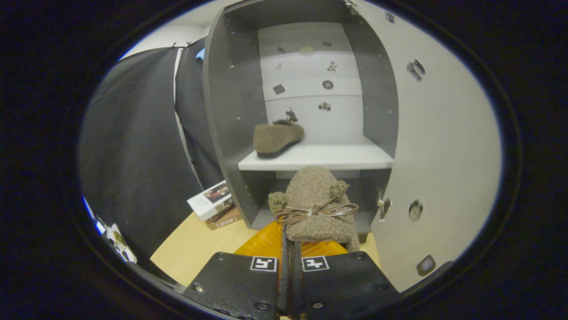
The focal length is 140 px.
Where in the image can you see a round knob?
(415, 210)

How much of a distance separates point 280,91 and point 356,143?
0.354 m

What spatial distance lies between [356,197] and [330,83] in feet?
1.507

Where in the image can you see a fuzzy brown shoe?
(317,204)

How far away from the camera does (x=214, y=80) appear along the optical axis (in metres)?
0.223

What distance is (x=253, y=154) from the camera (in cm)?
37.4

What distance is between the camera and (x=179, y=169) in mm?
745

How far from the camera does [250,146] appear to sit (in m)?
0.392

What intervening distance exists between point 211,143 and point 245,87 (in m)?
0.576

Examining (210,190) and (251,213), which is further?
(210,190)

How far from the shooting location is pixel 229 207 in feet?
1.720

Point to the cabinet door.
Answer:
[439,146]

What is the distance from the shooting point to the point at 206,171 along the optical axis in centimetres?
87.4

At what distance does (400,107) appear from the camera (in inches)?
6.88

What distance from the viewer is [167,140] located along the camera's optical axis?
2.138 feet

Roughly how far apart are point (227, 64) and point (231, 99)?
115mm

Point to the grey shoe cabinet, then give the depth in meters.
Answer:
(221, 111), 0.265 meters

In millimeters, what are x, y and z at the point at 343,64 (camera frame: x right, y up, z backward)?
(200, 403, -365)

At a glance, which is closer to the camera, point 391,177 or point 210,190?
point 391,177

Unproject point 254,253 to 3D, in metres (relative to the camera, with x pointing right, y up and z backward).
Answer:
(-0.023, -0.073, -0.078)

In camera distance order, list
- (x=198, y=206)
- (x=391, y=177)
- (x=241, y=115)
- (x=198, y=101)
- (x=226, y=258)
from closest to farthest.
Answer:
(x=226, y=258)
(x=391, y=177)
(x=241, y=115)
(x=198, y=206)
(x=198, y=101)
